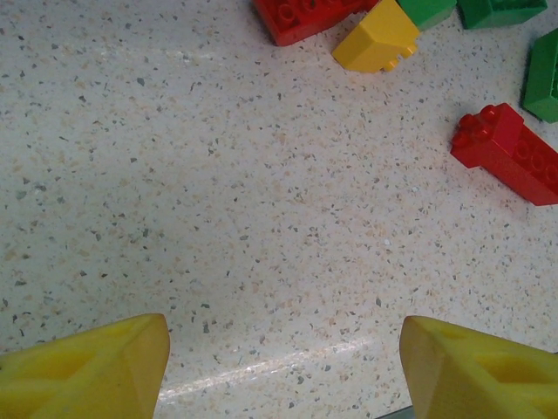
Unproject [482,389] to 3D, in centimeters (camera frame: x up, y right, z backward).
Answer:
(-3.1, 3.5, -5.7)

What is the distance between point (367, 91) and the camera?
0.215 m

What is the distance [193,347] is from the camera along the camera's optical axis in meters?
0.160

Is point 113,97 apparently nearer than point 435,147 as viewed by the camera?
Yes

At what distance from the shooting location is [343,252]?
0.195 m

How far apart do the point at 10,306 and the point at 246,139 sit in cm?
12.8

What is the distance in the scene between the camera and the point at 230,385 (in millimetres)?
164

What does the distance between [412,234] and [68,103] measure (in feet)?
0.660

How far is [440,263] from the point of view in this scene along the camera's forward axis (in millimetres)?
219

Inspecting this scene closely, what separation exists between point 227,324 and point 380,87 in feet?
0.560

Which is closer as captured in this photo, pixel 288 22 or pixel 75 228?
pixel 75 228

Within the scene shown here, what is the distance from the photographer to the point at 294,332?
0.179 metres

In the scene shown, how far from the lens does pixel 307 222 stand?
18.9cm

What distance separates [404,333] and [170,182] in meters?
0.124

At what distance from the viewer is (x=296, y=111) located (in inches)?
7.67

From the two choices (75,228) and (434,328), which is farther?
(75,228)

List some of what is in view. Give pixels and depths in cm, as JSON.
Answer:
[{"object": "yellow brick", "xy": [379, 37], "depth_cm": 18.3}]

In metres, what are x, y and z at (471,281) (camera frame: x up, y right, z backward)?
(-0.049, 0.129, -0.227)
